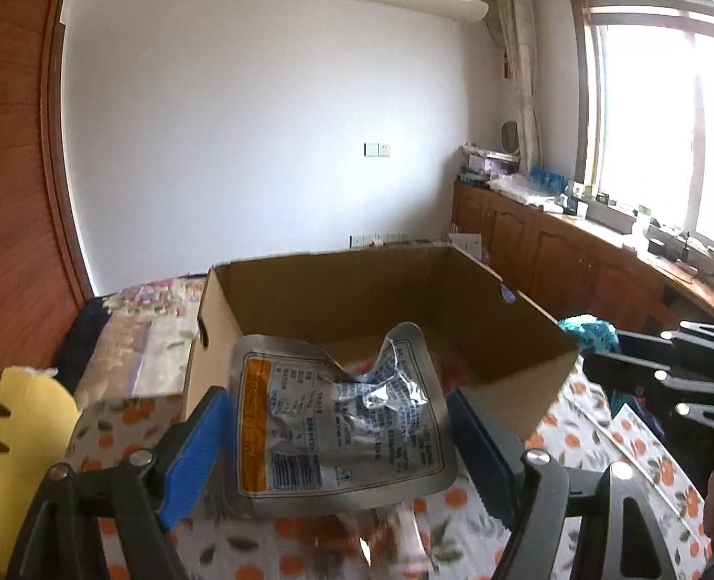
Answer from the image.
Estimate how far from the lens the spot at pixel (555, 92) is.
142.3 centimeters

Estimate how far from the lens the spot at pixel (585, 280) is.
120.5 centimeters

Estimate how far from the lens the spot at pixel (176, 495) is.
5.7 centimeters

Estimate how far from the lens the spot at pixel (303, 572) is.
16.3 centimeters

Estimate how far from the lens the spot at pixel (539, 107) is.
158.3 centimeters

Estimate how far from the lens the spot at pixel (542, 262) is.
147.2 centimeters

